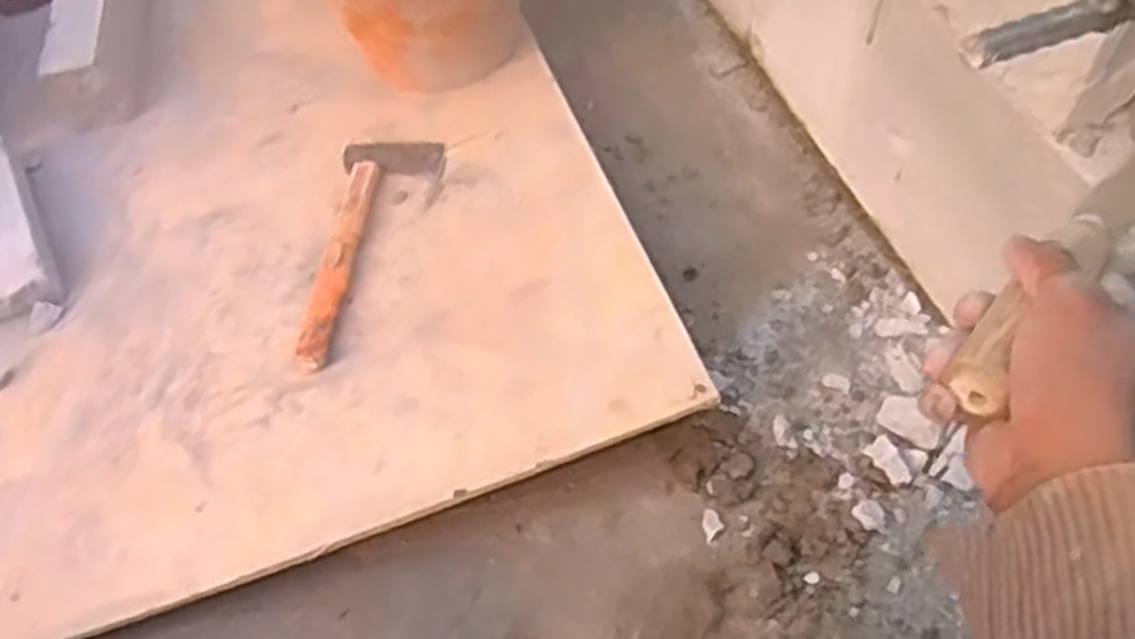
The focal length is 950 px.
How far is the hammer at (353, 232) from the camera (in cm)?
83.2
